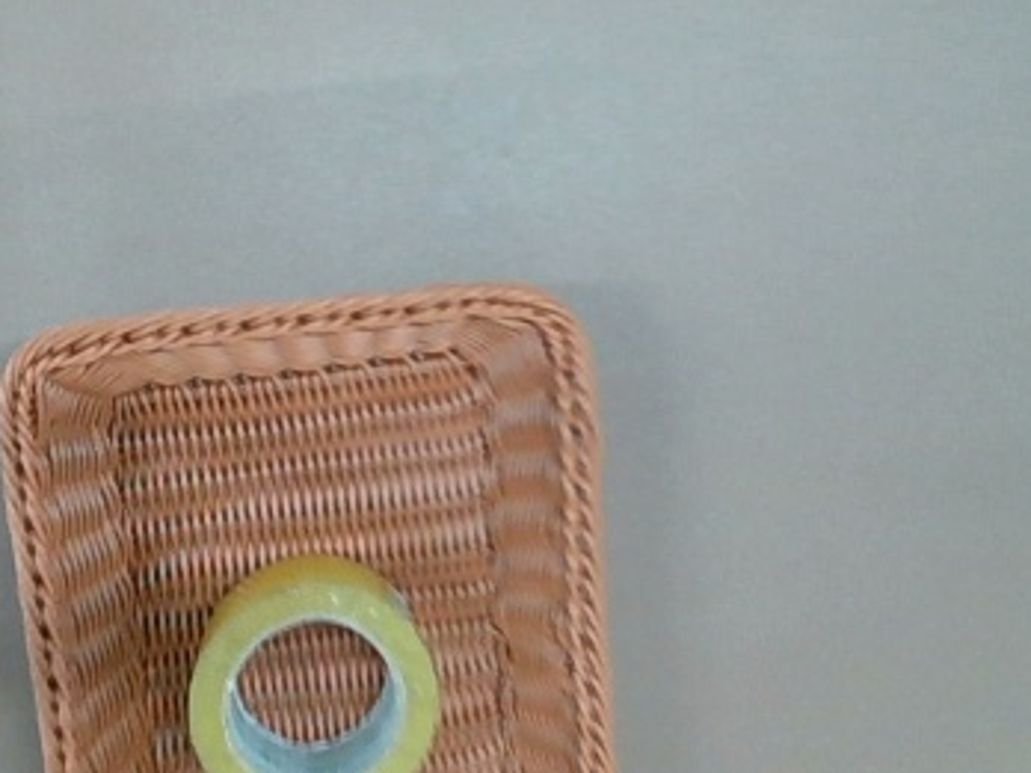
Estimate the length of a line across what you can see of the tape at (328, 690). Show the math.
Actual span: about 11.1 cm
Opposite edges: (191, 690), (436, 690)
Span in pixels = 436 - 191 = 245 px
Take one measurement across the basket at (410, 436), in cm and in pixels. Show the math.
Actual span: about 24.7 cm
Opposite edges: (41, 713), (603, 645)
Span in pixels = sqrt((603 - 41)^2 + (713 - 645)^2) = 566 px
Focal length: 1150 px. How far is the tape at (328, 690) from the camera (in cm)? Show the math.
Depth = focal length * actual span / span in pixels = 1150 * 11.1 / 245 = 52.1 cm
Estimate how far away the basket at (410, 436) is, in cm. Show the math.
Depth = focal length * actual span / span in pixels = 1150 * 24.7 / 566 = 50.2 cm
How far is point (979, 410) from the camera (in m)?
0.554
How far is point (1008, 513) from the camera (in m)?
0.563
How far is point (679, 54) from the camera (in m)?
0.519
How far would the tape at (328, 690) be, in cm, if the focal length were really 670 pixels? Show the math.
Depth = focal length * actual span / span in pixels = 670 * 11.1 / 245 = 30.4 cm
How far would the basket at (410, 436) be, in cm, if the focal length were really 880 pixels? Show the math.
Depth = focal length * actual span / span in pixels = 880 * 24.7 / 566 = 38.4 cm
